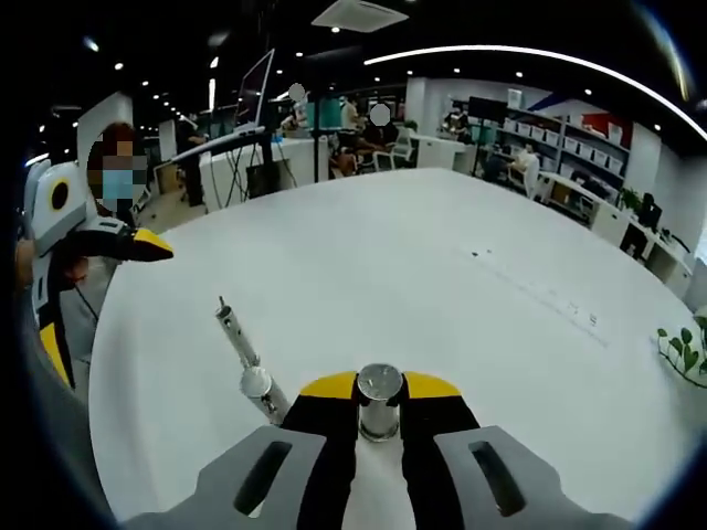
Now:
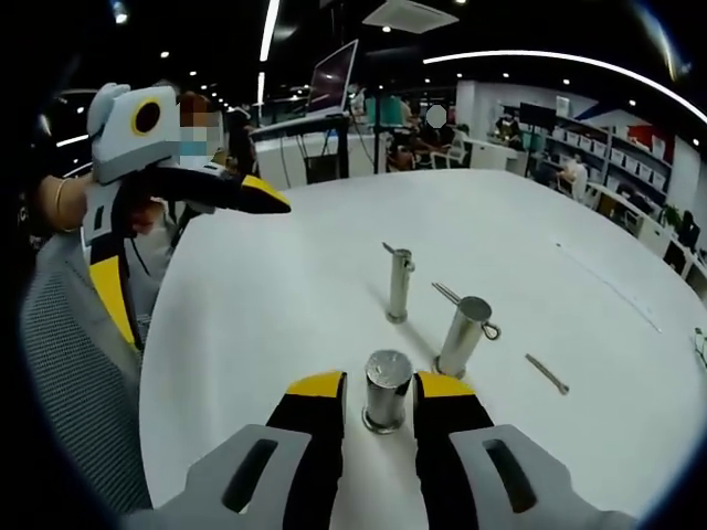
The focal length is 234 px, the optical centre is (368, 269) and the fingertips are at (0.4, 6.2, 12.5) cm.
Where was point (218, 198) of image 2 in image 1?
[119, 252]
